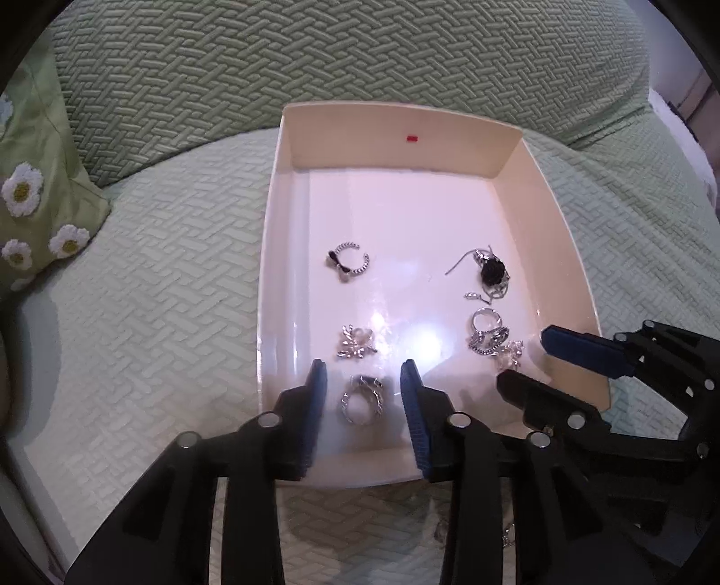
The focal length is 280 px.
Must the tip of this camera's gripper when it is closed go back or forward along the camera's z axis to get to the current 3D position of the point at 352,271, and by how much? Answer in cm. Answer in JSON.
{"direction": "forward", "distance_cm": 2.9}

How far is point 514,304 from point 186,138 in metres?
0.306

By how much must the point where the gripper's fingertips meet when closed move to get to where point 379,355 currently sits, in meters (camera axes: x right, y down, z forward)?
(0.011, -0.004, 0.016)

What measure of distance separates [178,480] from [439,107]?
32.5 cm

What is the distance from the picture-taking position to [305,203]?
0.176 m

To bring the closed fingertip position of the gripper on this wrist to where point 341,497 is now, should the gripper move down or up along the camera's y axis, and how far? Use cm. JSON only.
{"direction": "down", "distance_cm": 7.1}

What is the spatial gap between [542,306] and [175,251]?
0.832ft

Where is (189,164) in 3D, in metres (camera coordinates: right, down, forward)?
(-0.149, -0.118, 0.190)

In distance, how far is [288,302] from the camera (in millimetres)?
147

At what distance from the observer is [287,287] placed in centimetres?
14.9

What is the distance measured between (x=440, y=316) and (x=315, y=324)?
72 millimetres

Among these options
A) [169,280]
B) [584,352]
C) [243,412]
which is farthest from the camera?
[169,280]

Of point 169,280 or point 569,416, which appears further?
point 169,280

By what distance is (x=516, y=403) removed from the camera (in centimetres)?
10.7

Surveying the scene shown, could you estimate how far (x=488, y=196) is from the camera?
0.193 meters

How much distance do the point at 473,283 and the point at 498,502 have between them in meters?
0.139

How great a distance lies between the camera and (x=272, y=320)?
11.5cm

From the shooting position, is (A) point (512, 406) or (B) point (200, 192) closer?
(A) point (512, 406)

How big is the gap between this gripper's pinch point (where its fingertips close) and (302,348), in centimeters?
3.4

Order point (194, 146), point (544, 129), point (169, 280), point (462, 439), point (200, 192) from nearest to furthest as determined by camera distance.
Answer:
1. point (462, 439)
2. point (169, 280)
3. point (200, 192)
4. point (194, 146)
5. point (544, 129)

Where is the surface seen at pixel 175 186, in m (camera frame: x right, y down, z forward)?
(-0.153, -0.093, 0.180)

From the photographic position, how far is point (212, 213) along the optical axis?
0.563 feet

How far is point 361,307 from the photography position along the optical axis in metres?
0.155

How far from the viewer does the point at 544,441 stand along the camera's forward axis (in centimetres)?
6.0

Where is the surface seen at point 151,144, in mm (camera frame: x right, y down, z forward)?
(-198, -147, 177)

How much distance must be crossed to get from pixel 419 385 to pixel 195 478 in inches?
3.27

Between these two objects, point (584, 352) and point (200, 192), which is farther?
point (200, 192)
